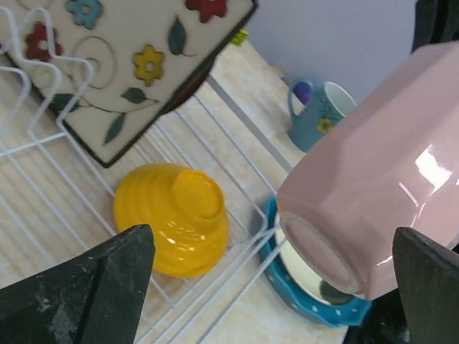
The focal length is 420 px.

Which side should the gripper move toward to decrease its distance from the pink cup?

right

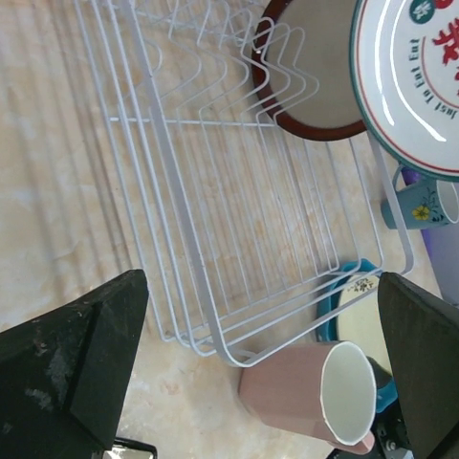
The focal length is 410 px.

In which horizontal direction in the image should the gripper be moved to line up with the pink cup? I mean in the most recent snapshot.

right

